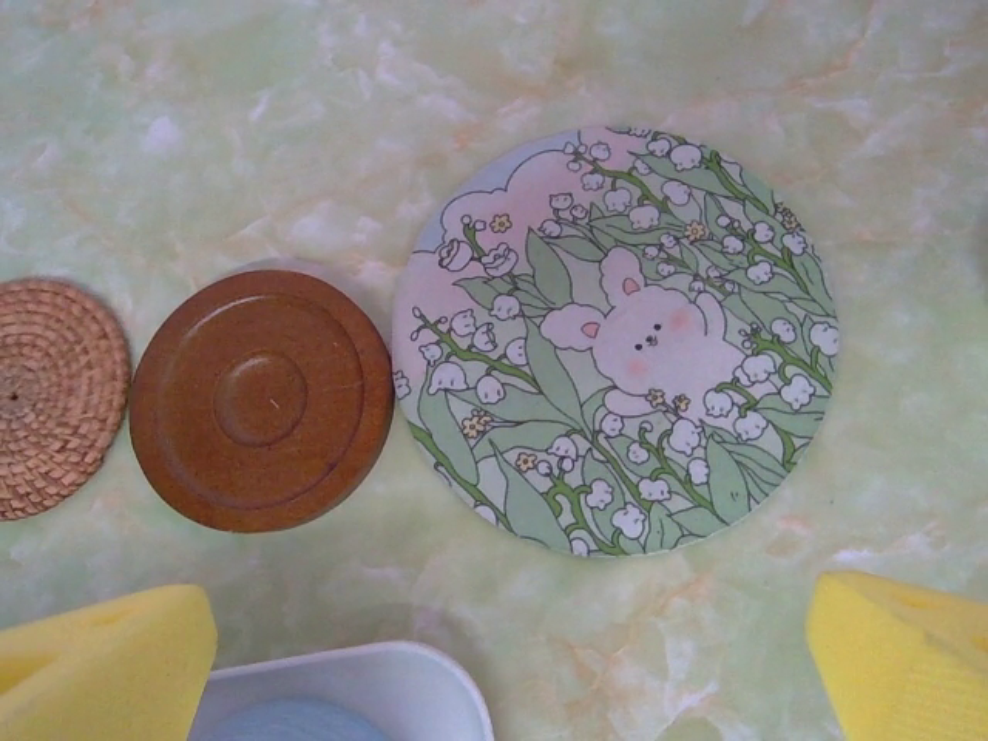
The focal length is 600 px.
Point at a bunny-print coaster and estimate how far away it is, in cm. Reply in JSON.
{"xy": [615, 340], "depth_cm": 24.4}
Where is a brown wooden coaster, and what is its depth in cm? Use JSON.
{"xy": [263, 405], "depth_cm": 24.7}
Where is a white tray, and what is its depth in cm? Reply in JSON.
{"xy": [403, 686], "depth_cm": 21.7}
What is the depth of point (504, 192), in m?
0.26
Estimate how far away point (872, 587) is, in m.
0.08
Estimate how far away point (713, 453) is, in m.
0.23
